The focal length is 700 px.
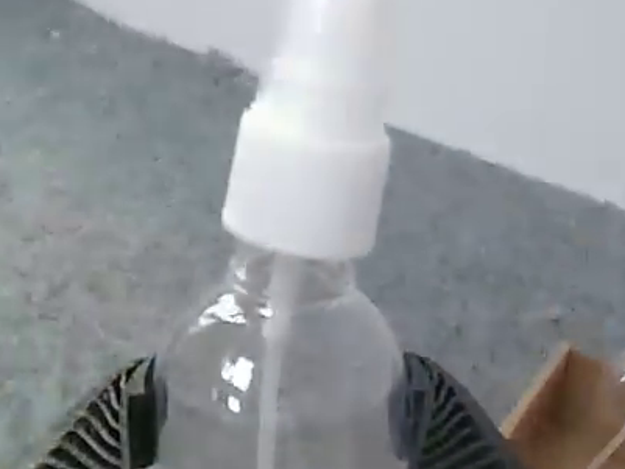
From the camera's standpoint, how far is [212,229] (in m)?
0.470

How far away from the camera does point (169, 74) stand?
605 mm

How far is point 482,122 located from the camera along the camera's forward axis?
1.961ft

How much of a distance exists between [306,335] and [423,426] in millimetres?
23

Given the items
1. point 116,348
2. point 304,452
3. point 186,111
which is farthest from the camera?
point 186,111

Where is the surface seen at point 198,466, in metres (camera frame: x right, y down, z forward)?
(-0.019, 0.039, 0.119)

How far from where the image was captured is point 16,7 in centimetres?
67.5

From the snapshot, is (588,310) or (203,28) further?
(203,28)

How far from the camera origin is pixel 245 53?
2.227 feet

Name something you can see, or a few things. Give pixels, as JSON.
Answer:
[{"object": "upright clear bottle", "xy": [265, 390]}]

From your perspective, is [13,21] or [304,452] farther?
[13,21]

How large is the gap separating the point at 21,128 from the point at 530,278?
395mm

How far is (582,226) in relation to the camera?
0.541 m

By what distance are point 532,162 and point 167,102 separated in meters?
0.309

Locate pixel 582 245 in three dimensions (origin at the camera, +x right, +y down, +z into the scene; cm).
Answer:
(20.1, 0.8, 52.6)

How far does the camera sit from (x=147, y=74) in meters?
0.603

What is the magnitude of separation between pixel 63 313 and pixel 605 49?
416 millimetres

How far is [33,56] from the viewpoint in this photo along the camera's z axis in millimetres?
613
